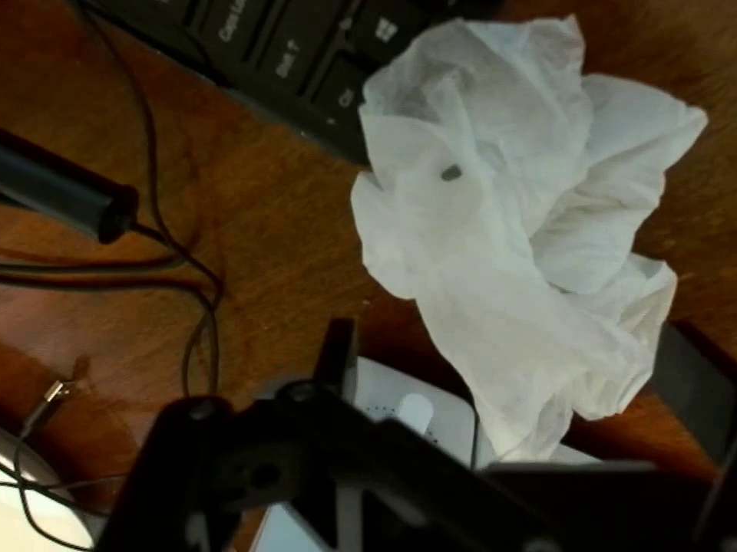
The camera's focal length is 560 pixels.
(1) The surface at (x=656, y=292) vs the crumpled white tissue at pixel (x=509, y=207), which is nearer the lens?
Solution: the crumpled white tissue at pixel (x=509, y=207)
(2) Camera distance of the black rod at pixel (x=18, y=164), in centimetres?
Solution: roughly 17.8 centimetres
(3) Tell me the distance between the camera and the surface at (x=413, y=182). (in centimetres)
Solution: roughly 16.8 centimetres
